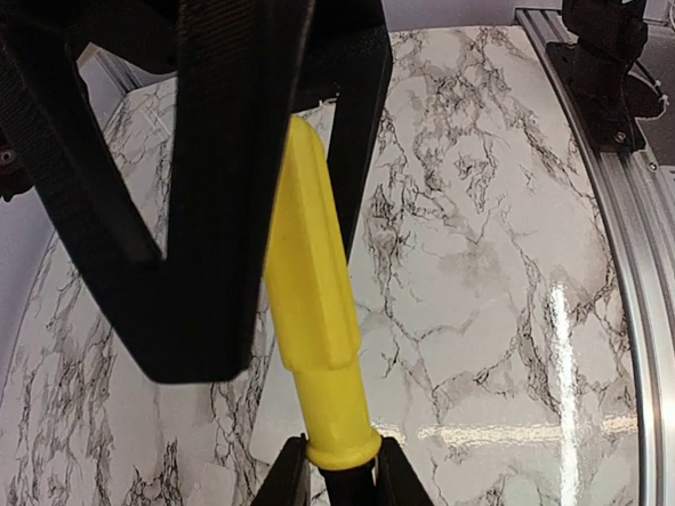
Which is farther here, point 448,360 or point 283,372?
point 283,372

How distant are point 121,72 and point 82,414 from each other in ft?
2.044

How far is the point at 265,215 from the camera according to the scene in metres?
0.040

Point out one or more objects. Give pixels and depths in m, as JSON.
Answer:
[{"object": "yellow handle", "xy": [314, 315], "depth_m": 0.077}]

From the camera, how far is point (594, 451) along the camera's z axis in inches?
8.42

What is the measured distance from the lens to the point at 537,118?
1.210 ft

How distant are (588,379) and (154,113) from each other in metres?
0.667

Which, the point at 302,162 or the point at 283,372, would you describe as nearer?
the point at 302,162

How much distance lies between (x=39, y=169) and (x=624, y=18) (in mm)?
407

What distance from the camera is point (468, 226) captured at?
1.077 feet

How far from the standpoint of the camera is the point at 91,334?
1.226ft

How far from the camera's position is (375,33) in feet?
0.320

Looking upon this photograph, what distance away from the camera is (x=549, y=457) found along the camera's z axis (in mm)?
223

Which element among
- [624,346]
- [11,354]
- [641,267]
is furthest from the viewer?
[11,354]

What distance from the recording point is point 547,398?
0.244 m

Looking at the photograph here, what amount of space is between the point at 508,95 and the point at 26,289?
0.704 m

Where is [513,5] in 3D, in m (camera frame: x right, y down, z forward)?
(0.276, -0.389, 0.478)

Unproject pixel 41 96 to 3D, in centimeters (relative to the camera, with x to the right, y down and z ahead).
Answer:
(-4.0, -2.1, 3.9)
